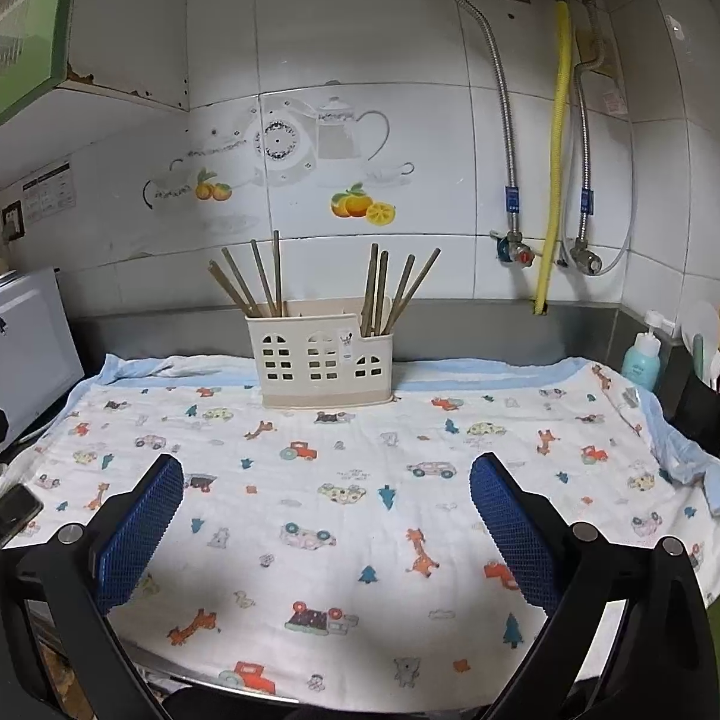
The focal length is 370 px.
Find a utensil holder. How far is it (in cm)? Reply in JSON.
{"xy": [313, 355], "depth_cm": 48.7}
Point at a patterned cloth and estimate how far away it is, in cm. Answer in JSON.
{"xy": [326, 561], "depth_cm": 29.8}
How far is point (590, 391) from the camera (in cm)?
47.2
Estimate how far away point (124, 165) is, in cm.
52.5
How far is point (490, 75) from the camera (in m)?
0.404
